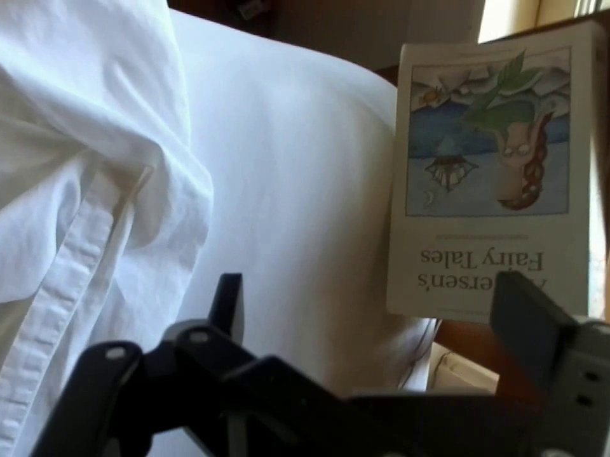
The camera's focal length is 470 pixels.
[request] The book located at (487, 146) — real length? Roughly is fine.
[reply] 20cm
[request] Based on this photo, what's the distance between the white sheet located at (65, 159) and the book located at (487, 146)? Roughly is fine.
[reply] 27cm
[request] please estimate depth for the white sheet located at (65, 159)
Roughly is fine.
[reply] 23cm
